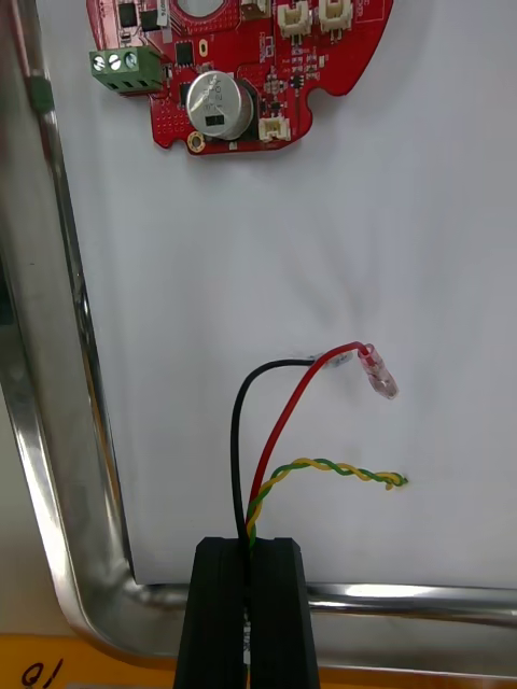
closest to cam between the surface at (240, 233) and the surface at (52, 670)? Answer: The surface at (240, 233).
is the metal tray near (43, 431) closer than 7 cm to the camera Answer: No.
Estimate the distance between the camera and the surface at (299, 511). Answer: 18.7 cm.
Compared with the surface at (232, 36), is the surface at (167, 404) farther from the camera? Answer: Yes.
